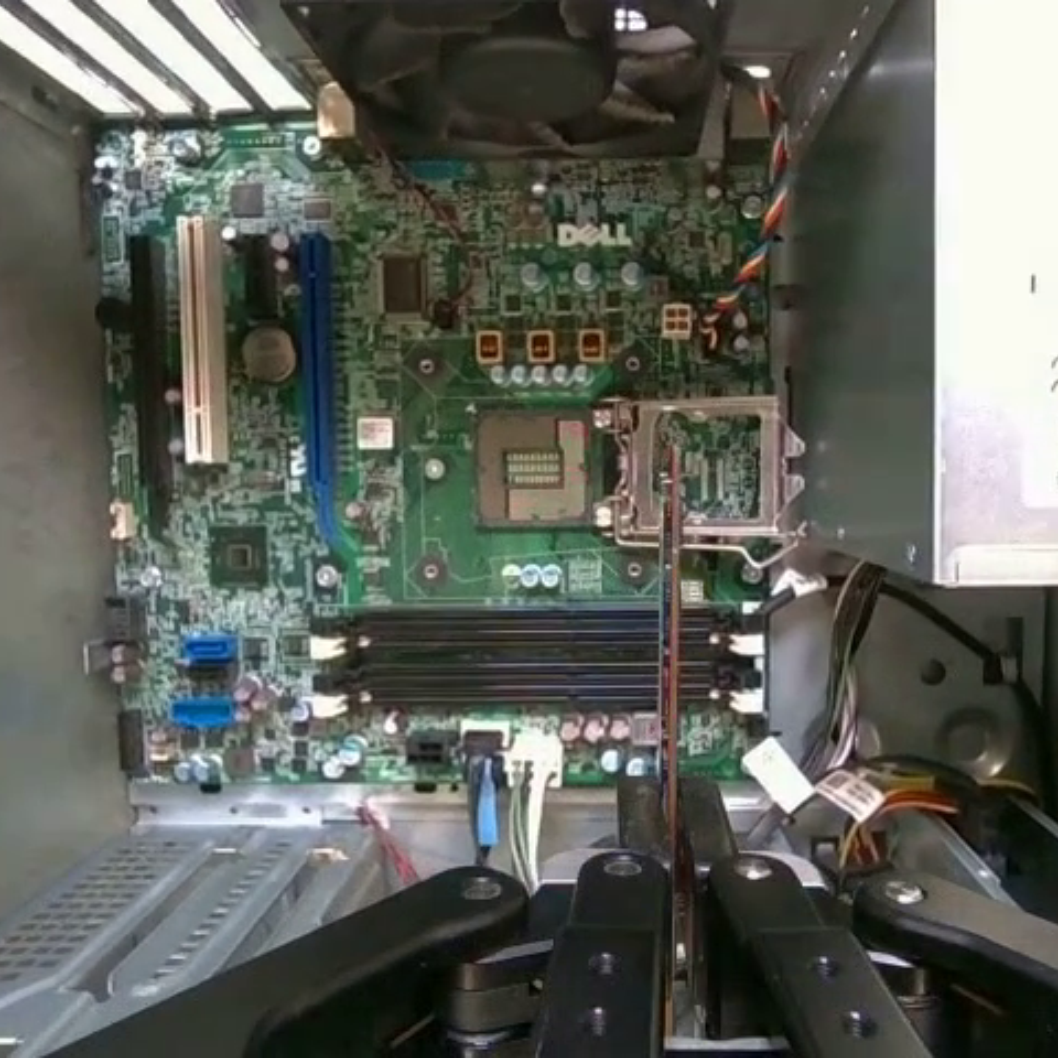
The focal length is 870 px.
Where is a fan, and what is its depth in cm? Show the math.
Pixel: (446, 78)
Edge pixels: (336, 78), (715, 78)
Apparent size = 715 − 336 = 379 px
True size ≈ 9.1 cm
Depth = focal length × true size / apparent size = 870 × 9.1 / 379 = 20.9 cm
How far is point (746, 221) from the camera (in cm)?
31.2
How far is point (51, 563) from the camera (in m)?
0.293
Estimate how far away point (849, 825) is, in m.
0.300
